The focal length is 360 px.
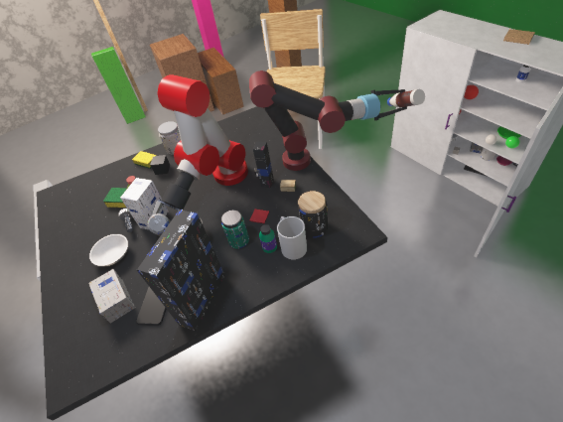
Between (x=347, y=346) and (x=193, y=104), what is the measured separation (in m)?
1.33

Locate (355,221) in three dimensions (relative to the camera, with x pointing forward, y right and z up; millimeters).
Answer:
(1195, 245, -35)

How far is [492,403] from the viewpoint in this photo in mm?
1542

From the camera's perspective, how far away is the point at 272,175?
1348 mm

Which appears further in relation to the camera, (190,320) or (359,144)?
(359,144)

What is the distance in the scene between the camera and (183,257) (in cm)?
87.8

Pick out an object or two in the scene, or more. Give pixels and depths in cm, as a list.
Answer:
- jar [169, 136]: 147.2 cm
- bowl [108, 250]: 123.4 cm
- box [111, 296]: 104.1 cm

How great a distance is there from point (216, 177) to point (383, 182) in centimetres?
143.3

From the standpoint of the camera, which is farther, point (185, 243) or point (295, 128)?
point (295, 128)

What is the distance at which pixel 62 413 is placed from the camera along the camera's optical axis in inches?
36.47

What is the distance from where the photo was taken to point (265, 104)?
117.0 cm

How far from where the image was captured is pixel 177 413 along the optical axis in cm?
166.0

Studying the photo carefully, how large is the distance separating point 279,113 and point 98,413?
1.60 meters

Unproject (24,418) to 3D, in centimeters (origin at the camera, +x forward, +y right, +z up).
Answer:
(172.4, -121.2, -97.7)

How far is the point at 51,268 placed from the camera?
1.22 meters

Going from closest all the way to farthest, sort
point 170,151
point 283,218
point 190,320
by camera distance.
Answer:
point 190,320, point 283,218, point 170,151

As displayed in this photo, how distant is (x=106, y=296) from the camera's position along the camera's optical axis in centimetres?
104.3

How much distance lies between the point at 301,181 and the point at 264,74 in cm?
39.9
